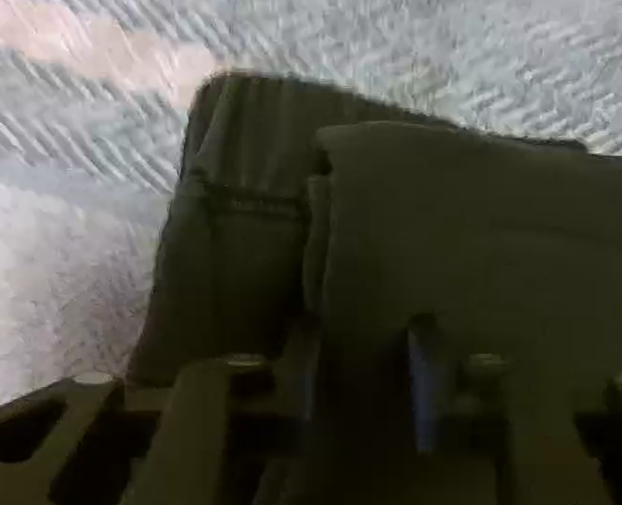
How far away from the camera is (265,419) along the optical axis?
99 mm

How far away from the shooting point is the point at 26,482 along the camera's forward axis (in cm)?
7.2

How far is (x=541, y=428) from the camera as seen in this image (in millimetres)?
84

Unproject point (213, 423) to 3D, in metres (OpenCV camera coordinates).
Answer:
(-0.013, 0.022, 0.088)

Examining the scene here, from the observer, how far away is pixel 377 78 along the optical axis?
243mm

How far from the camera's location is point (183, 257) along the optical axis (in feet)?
0.566

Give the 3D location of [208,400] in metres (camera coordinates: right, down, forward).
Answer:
(-0.014, 0.021, 0.094)

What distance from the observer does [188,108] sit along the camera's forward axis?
218mm

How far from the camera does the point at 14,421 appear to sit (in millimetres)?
87

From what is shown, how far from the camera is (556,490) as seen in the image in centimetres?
7.1

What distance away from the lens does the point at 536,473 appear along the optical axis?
74mm
